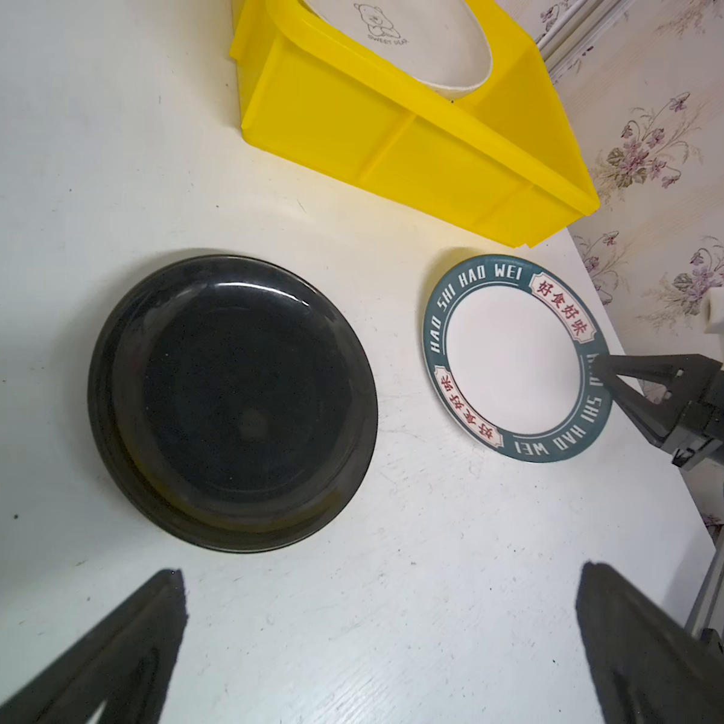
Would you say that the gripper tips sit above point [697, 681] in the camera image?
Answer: yes
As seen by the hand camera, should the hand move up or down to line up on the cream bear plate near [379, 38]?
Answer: up
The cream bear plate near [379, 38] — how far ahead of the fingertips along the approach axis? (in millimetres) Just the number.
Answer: 349
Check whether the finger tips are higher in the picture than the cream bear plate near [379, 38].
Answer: no
